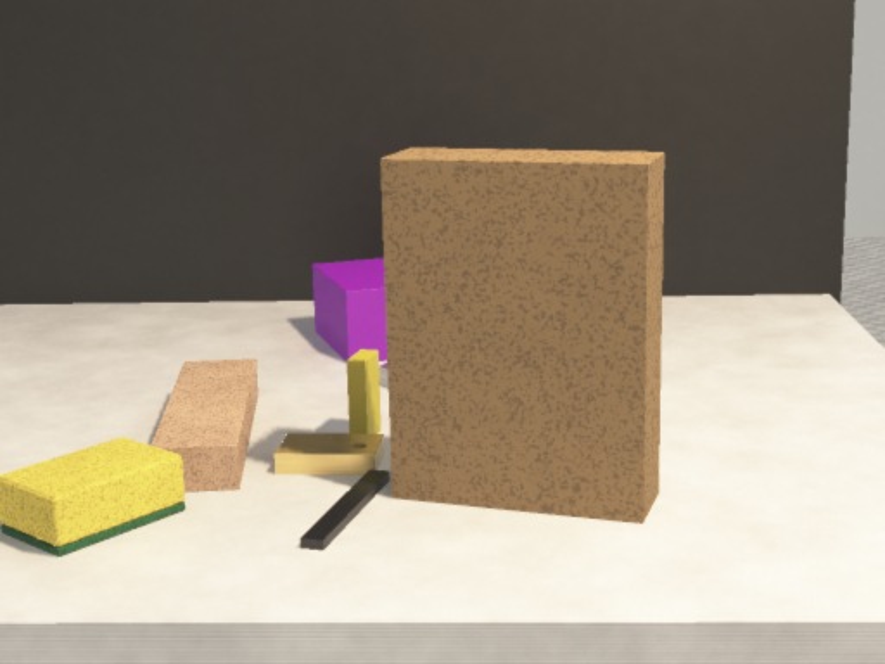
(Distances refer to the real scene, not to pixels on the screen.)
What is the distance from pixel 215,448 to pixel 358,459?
0.100m
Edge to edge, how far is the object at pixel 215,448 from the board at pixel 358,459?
0.023m
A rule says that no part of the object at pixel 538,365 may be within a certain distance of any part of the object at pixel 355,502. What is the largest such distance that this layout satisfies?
0.013m
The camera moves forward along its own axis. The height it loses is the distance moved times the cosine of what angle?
76 degrees
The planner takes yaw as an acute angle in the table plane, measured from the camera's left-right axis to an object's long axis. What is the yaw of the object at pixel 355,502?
73 degrees
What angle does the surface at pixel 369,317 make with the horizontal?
90 degrees
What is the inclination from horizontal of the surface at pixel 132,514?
88 degrees
